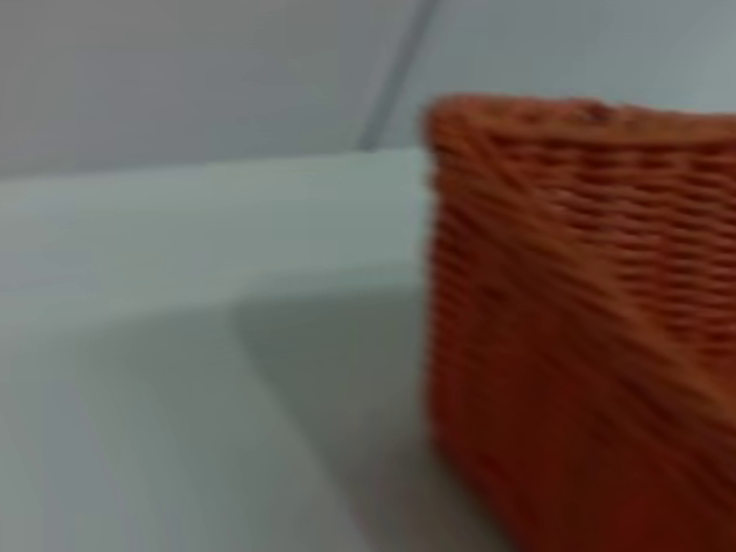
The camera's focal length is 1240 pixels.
I'd like the distance from the camera to the spot at (48, 164). Round it. -> 43 cm
I'd like the distance from the camera to the spot at (616, 268). Round it. -> 43 cm
I'd like the distance from the camera to the spot at (563, 536). Round it. -> 33 cm
